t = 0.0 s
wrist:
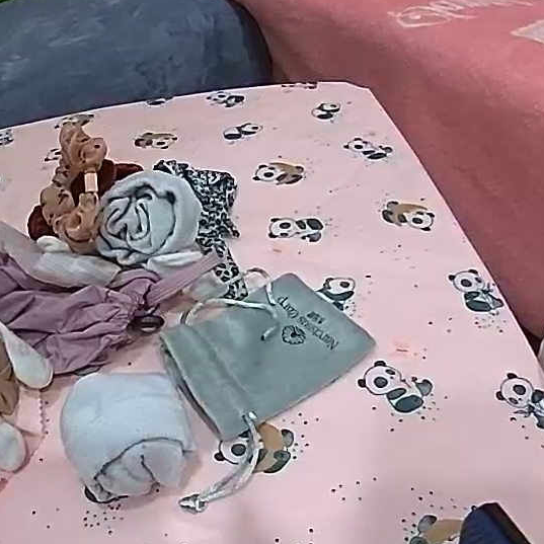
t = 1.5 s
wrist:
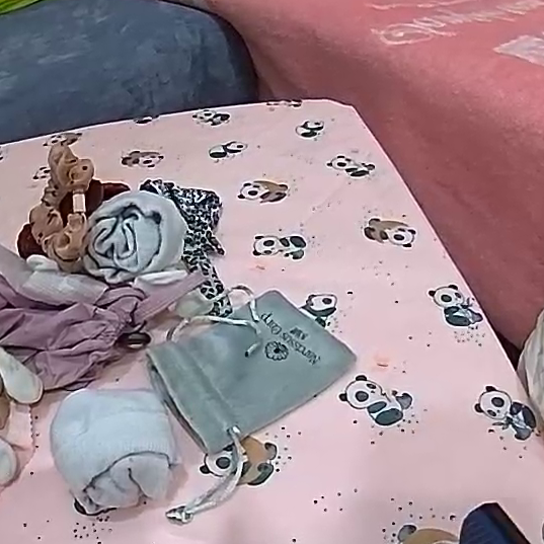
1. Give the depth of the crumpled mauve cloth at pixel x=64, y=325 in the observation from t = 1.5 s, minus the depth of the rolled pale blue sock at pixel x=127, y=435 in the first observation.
8 cm
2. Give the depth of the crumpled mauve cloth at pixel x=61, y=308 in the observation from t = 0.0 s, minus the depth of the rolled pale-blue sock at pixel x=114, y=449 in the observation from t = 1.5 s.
6 cm
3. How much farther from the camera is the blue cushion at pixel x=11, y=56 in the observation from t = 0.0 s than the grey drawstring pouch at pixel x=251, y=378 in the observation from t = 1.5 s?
41 cm
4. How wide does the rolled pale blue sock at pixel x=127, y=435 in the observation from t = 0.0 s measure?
6 cm
